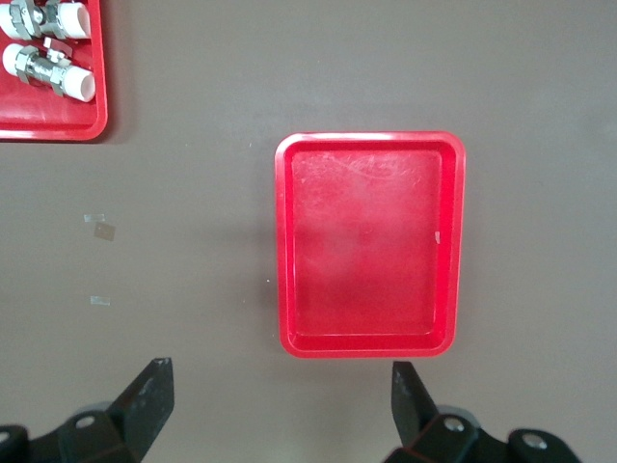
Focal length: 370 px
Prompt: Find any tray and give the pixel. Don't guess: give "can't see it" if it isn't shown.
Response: (371, 242)

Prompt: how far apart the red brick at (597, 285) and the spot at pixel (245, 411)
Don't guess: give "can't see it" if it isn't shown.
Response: can't see it

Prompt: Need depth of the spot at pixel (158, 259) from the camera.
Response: Approximately 57.2 cm.

